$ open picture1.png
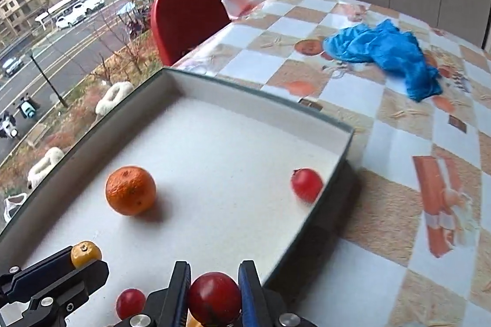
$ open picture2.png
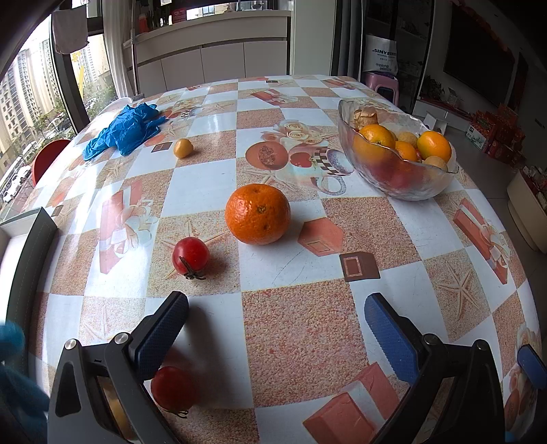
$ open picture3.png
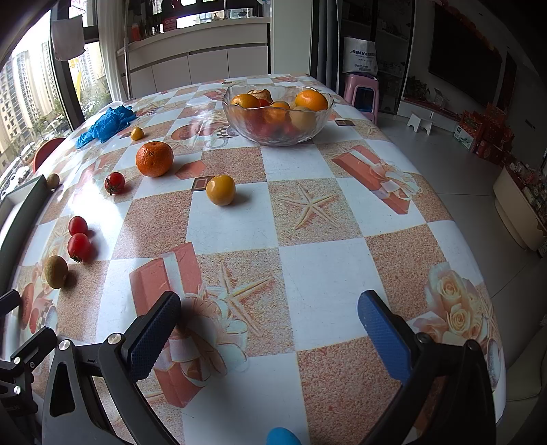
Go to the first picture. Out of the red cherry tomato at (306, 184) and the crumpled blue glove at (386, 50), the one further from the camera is the crumpled blue glove.
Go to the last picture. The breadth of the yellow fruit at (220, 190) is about 0.022 m.
